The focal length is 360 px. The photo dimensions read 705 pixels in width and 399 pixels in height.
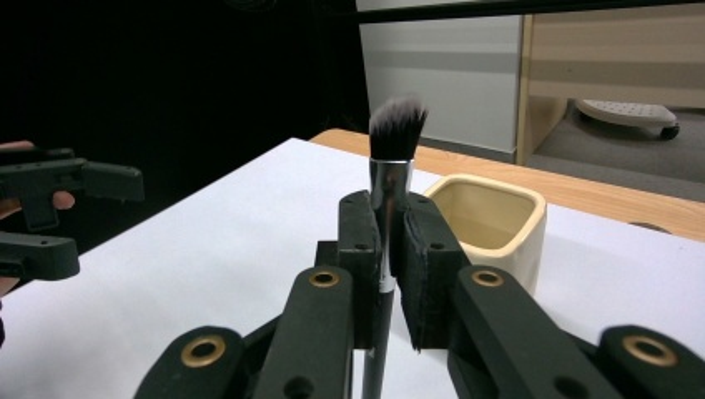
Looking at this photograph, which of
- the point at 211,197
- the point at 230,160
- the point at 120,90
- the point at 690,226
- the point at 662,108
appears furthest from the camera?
the point at 662,108

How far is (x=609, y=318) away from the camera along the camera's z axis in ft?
0.908

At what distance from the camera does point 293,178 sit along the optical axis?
56.1cm

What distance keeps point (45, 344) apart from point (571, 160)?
175.5 cm

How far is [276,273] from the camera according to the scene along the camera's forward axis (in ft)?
1.279

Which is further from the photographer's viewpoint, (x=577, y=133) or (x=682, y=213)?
(x=577, y=133)

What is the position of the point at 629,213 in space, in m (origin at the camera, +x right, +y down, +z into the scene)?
(0.302, 0.016, 0.390)

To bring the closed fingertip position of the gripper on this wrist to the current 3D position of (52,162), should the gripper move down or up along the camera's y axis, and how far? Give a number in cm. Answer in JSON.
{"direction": "up", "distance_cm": 3.3}

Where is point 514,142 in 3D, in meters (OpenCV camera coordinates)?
(0.686, -0.240, 1.516)

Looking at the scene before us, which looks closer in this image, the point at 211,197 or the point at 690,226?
the point at 690,226

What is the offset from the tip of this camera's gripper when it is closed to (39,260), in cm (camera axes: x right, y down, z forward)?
(-16.0, 2.3, 6.2)

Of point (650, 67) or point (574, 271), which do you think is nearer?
point (574, 271)

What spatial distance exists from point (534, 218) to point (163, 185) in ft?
4.234

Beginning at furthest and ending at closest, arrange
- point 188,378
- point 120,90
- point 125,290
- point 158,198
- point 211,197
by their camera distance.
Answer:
point 158,198, point 120,90, point 211,197, point 125,290, point 188,378

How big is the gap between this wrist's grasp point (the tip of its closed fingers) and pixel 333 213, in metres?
0.352

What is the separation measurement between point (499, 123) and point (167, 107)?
4.183 ft

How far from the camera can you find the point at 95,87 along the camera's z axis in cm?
102.1

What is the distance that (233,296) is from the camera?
371 millimetres

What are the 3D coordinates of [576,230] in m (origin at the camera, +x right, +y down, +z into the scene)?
(0.225, 0.031, 0.360)

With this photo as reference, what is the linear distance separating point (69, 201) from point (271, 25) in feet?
4.477

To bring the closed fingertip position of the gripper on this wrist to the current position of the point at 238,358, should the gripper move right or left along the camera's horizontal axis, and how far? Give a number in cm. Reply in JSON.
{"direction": "left", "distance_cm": 2.6}

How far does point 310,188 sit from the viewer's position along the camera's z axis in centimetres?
52.6

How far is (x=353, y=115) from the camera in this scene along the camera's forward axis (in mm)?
1701

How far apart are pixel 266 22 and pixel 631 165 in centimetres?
155.4

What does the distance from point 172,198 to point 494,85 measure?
1.310 m

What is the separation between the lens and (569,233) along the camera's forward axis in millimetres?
358

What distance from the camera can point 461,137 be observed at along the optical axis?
1.662 m
